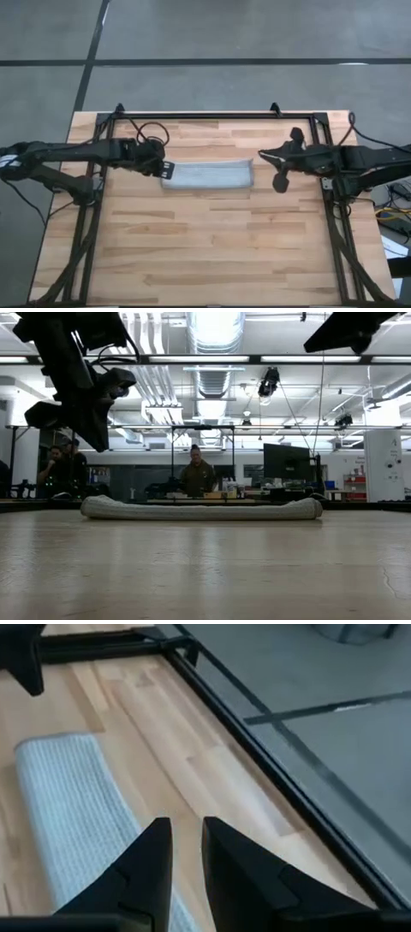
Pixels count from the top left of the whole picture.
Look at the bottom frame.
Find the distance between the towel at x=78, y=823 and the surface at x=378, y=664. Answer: roughly 327.8 cm
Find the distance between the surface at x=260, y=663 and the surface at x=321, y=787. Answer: roughly 124.0 cm
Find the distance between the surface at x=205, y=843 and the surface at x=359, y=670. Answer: roughly 326.0 cm
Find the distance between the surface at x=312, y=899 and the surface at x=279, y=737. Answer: roughly 215.0 cm
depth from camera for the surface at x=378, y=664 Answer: roughly 317.4 cm
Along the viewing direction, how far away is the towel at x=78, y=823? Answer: roughly 41.6 cm
